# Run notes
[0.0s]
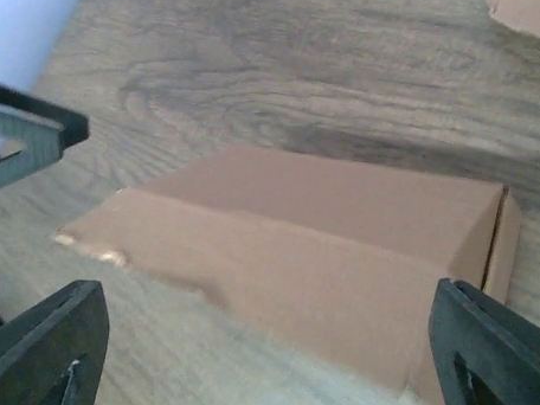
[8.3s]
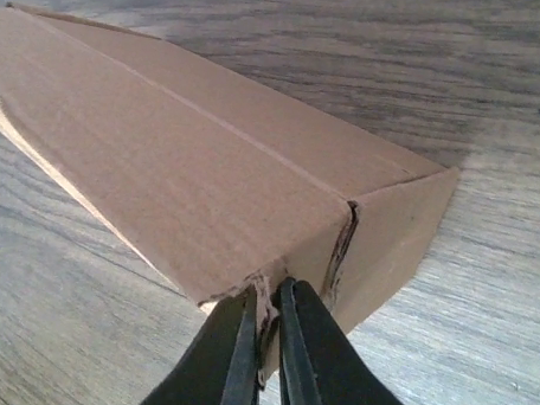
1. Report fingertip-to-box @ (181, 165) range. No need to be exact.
39 mm
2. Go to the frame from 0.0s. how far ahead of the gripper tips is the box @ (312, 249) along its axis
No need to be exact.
74 mm
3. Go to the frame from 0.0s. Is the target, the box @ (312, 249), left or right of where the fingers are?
right
